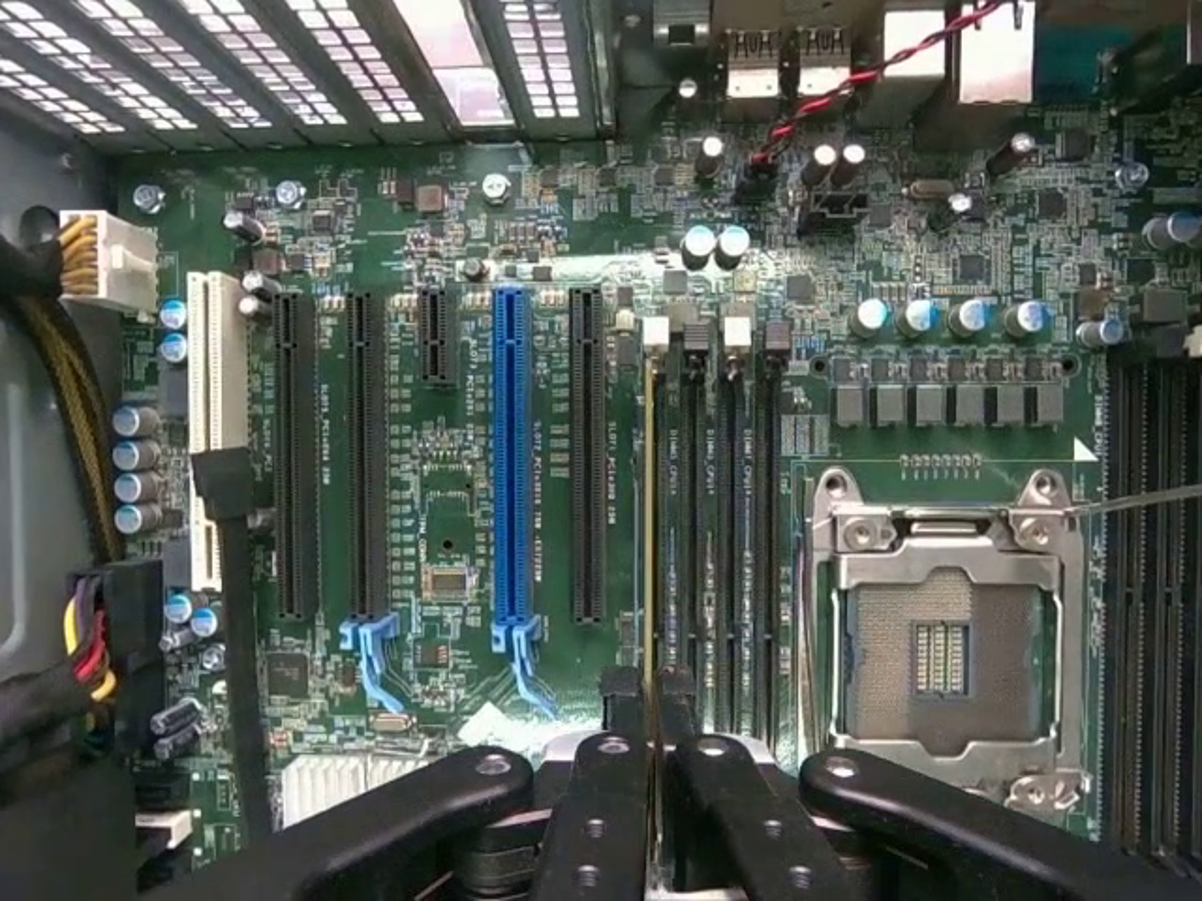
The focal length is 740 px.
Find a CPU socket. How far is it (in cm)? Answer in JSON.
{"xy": [941, 639], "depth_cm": 19.7}
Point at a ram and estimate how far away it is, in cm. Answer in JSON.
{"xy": [650, 545], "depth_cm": 19.7}
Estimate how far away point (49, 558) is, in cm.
19.5
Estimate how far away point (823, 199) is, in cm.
18.7
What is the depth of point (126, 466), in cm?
20.3
